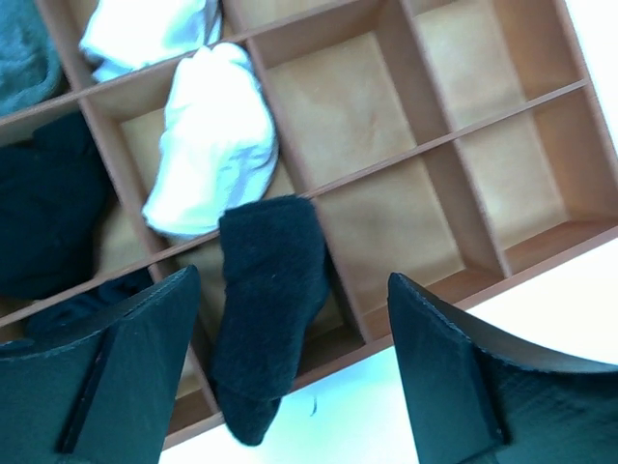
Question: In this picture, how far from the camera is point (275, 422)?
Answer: 23.8 centimetres.

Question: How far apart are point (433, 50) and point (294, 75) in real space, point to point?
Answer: 9.2 centimetres.

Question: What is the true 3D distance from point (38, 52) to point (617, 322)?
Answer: 39.6 centimetres.

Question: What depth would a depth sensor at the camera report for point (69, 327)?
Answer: 8.8 centimetres.

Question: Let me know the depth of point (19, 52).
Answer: 18.1 centimetres.

